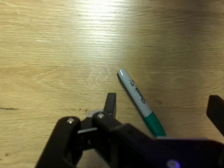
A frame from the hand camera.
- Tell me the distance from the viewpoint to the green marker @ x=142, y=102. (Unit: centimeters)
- I'd estimate 28.0 centimeters.
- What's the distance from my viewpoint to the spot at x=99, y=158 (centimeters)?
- Approximately 29.5 centimeters.
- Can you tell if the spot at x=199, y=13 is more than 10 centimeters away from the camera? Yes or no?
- yes
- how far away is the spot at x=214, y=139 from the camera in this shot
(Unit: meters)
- About 0.303 meters.
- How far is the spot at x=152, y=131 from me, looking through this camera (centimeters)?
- Looks like 28.5 centimeters.
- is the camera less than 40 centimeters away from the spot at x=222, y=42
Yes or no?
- yes
